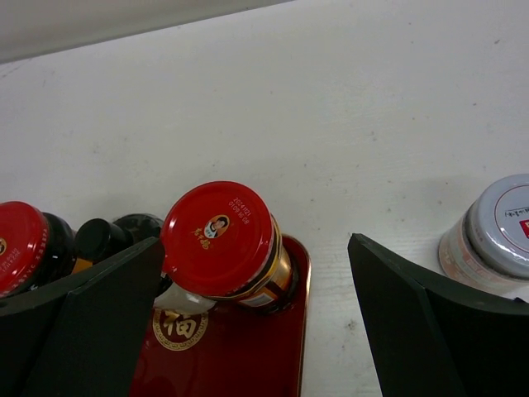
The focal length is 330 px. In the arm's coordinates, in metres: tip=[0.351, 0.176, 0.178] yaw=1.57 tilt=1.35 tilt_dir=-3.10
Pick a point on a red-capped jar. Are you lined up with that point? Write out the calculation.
Red-capped jar: pixel (216, 240)
Going straight down, the gripper lands at: (267, 258)
Offset right in the picture ≈ -0.026 m
Offset up in the picture ≈ 0.011 m
Picture right, in the arm's axes = (cos(yaw), sin(yaw)) = (cos(1.57), sin(1.57)) = (0.001, 1.000)
Picture up, in the arm's axes = (-sin(yaw), cos(yaw)) = (-1.000, 0.001)
Move = offset right · picture right + offset up · picture up = -0.026 · (0.001, 1.000) + 0.011 · (-1.000, 0.001) = (-0.011, -0.026) m
Goal = tip + move = (0.351, 0.176) + (-0.011, -0.026) = (0.340, 0.150) m
Length of the move = √((-0.011)² + (-0.026)²) = 0.028 m
Lined up (within 0.02 m)? 0.028 ≥ 0.02, so no
